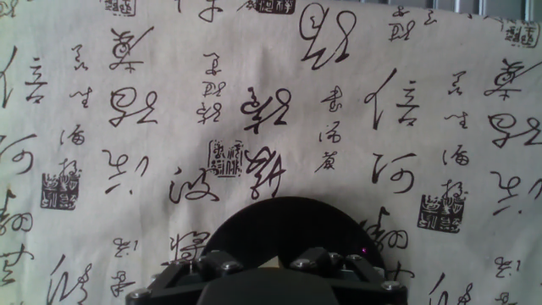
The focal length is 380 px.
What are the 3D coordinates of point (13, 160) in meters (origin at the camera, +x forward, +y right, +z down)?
(0.310, -0.210, 0.009)

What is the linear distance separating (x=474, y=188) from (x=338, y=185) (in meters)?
0.105

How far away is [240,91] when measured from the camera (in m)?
0.301

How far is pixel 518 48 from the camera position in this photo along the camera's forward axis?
29.9cm

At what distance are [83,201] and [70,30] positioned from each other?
13.6cm

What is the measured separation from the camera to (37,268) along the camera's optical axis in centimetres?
30.7

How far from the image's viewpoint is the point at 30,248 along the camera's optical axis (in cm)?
30.8

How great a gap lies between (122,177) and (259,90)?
12.9 centimetres

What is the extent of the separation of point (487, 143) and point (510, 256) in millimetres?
91

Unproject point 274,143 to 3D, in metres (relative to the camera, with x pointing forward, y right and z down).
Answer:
(0.307, 0.001, -0.004)

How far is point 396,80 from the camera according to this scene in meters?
0.308

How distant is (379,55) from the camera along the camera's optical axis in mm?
303

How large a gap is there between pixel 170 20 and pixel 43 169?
6.18 inches

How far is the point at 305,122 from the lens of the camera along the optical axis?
0.307 meters

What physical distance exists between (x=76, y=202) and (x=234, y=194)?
0.126 meters

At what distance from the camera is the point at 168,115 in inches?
12.00

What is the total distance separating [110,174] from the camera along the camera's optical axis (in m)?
0.306

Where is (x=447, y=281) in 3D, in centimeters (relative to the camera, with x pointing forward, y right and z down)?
(30.5, 13.8, 10.5)
